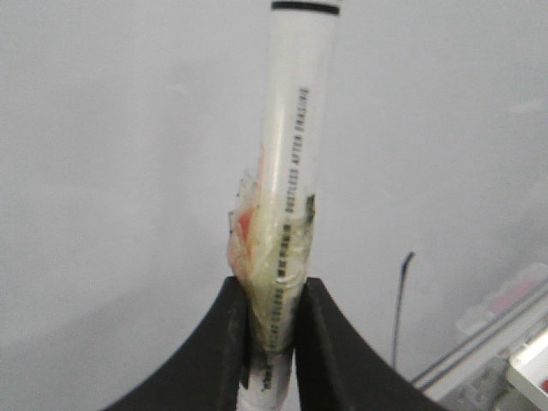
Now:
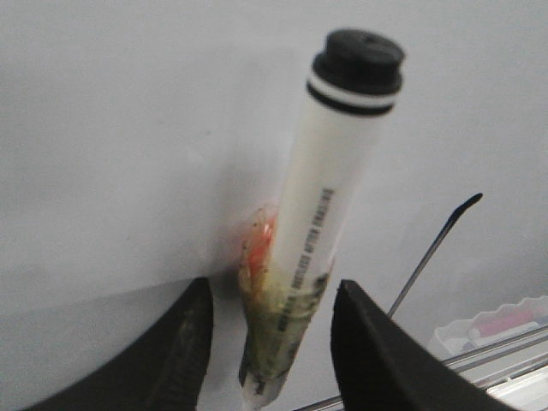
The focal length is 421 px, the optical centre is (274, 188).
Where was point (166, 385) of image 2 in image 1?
on the gripper
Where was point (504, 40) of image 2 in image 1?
[382, 193]
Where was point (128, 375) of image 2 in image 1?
on the gripper
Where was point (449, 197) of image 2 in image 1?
[394, 259]
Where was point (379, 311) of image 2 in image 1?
on the gripper
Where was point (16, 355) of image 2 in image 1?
out of view
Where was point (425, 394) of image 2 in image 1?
on the gripper
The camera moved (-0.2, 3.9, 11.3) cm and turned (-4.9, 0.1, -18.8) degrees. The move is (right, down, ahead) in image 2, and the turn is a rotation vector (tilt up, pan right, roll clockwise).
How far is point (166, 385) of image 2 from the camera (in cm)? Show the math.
In image 1: it moves with the camera, so can't triangulate
Estimated depth ≈ 6.8 cm
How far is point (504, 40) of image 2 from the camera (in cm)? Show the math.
In image 1: (382, 193)
Lens distortion: small
Without the rotation = (382, 193) rotated by (4.9, -0.1, 18.8) degrees = (380, 192)
Shift in y = 192 − 40 = 152 px
Pixels from centre = 192 − 188 = 4 px
Depth = (focal length × move down − pixels from centre × move ahead) / shift = (421 × 3.9 − 4 × 11.3) / 152 = (1641.9 − 45.2) / 152 = 1596.7 / 152 = 10.5 cm
